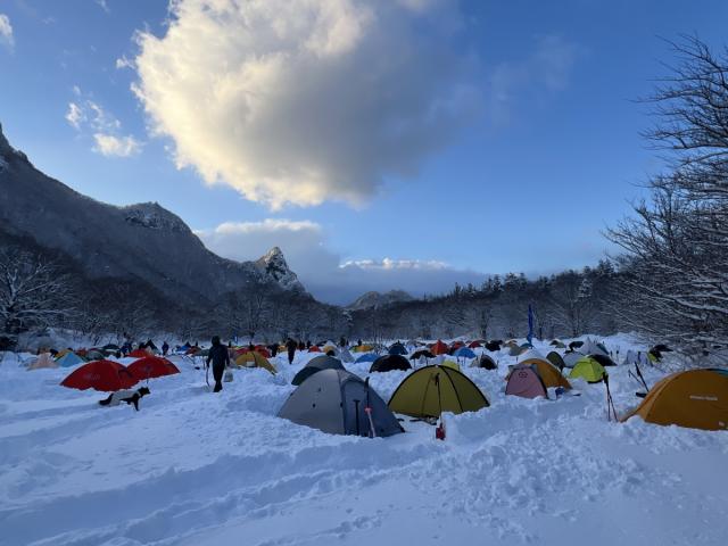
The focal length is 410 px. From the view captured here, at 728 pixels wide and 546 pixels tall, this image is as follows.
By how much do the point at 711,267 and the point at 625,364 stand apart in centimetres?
1603

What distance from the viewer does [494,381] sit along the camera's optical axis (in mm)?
16234

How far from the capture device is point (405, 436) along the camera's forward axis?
8492 mm

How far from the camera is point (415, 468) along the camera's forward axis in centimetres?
625

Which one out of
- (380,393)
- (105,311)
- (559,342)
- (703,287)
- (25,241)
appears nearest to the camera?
(703,287)

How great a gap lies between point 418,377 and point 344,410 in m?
3.26

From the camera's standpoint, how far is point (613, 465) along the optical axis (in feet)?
20.3

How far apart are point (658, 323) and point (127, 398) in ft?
63.9

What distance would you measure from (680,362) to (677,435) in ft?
42.6

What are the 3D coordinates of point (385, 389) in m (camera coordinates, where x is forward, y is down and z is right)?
(14.20, 4.03, 0.73)

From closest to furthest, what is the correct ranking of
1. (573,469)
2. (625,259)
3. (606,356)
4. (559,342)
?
(573,469) → (625,259) → (606,356) → (559,342)

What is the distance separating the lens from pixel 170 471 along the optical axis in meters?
5.54

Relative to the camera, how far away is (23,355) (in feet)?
107

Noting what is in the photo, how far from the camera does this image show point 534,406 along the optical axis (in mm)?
10477

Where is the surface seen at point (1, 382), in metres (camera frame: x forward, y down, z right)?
(14.49, 3.87, -12.78)

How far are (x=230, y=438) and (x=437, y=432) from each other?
3.86 metres

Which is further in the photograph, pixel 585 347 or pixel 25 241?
pixel 25 241

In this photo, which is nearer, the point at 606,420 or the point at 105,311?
the point at 606,420

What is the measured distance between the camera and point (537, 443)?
7.39 meters

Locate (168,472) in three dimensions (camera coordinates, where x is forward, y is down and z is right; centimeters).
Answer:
(550, 267, -261)

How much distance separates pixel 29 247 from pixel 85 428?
82350mm

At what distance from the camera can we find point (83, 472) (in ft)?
18.7

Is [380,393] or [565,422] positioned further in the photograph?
[380,393]
